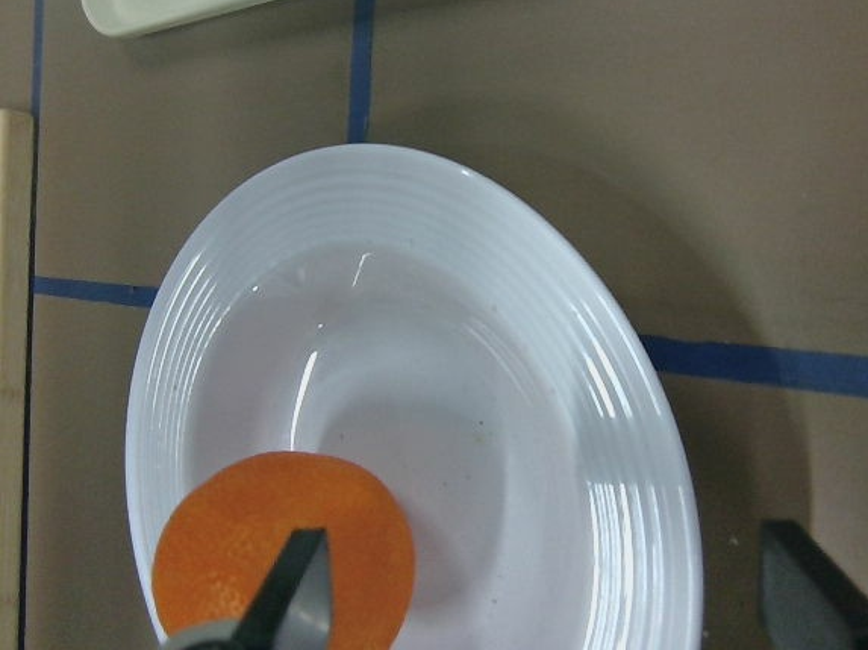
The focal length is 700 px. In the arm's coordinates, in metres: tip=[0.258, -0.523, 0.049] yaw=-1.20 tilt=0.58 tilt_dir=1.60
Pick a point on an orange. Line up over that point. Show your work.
Orange: pixel (223, 537)
Spot straight below the gripper: (587, 514)
Offset right in the image ≈ -0.092 m
Offset up in the image ≈ -0.008 m
Image right, in the arm's axes = (cos(yaw), sin(yaw)) = (cos(-1.20), sin(-1.20)) = (0.362, -0.932)
Image up, in the arm's axes = (-sin(yaw), cos(yaw)) = (0.932, 0.362)
Move = offset right · image right + offset up · image up = -0.092 · (0.362, -0.932) + (-0.008) · (0.932, 0.362) = (-0.041, 0.083) m
Goal = tip + move = (0.258, -0.523) + (-0.041, 0.083) = (0.217, -0.440) m
Distance to move = √((-0.041)² + 0.083²) = 0.093 m
Lined up to begin with (within 0.02 m)? 0.093 ≥ 0.02, so no
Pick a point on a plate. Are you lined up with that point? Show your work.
Plate: pixel (371, 308)
Spot straight below the gripper: (587, 514)
Offset right in the image ≈ -0.079 m
Offset up in the image ≈ 0.057 m
Image right, in the arm's axes = (cos(yaw), sin(yaw)) = (cos(-1.20), sin(-1.20)) = (0.362, -0.932)
Image up, in the arm's axes = (-sin(yaw), cos(yaw)) = (0.932, 0.362)
Move = offset right · image right + offset up · image up = -0.079 · (0.362, -0.932) + 0.057 · (0.932, 0.362) = (0.025, 0.094) m
Goal = tip + move = (0.258, -0.523) + (0.025, 0.094) = (0.283, -0.429) m
Distance to move = √(0.025² + 0.094²) = 0.097 m
Lined up (within 0.02 m)? 0.097 ≥ 0.02, so no
